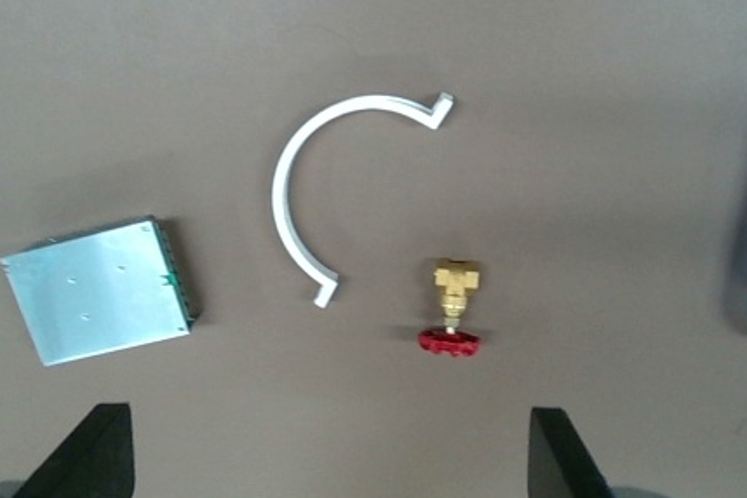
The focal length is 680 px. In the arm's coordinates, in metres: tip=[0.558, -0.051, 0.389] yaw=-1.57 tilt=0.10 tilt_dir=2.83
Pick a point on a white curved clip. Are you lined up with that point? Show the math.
White curved clip: pixel (430, 119)
Spot straight below the gripper: (375, 177)
Offset right in the picture ≈ 0.044 m
Offset up in the picture ≈ 0.048 m
Picture right, in the arm's axes = (cos(yaw), sin(yaw)) = (cos(-1.57), sin(-1.57)) = (0.001, -1.000)
Picture up, in the arm's axes = (-sin(yaw), cos(yaw)) = (1.000, 0.001)
Move = offset right · picture right + offset up · picture up = 0.044 · (0.001, -1.000) + 0.048 · (1.000, 0.001) = (0.048, -0.044) m
New position = tip + move = (0.558, -0.051) + (0.048, -0.044) = (0.606, -0.095) m
Length of the move = √(0.048² + (-0.044)²) = 0.065 m
Lined up (within 0.02 m)? 0.065 ≥ 0.02, so no
